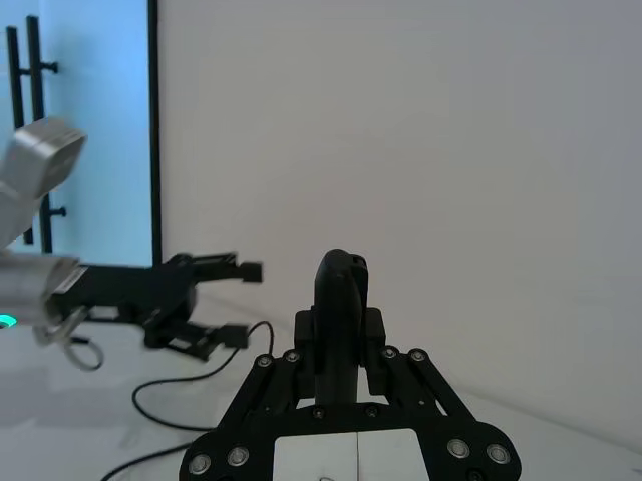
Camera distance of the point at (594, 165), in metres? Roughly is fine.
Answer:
About 0.46 metres
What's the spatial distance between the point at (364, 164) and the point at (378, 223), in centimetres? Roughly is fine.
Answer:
About 9 centimetres
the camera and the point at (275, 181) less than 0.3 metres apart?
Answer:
No
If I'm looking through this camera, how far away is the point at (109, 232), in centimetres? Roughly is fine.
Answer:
About 95 centimetres
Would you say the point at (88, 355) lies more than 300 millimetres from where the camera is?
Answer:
Yes
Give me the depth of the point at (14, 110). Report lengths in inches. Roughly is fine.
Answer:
About 38 inches
